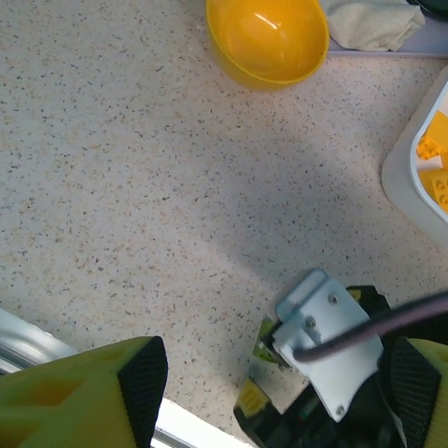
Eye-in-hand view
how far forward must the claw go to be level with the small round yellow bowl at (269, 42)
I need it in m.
0.325 metres
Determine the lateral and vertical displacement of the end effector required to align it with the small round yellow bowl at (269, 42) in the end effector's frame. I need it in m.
left 0.012 metres, up 0.070 metres
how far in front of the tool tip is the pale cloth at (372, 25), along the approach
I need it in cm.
36.1 centimetres
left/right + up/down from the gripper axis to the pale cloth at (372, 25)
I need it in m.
right 0.094 metres, up 0.086 metres
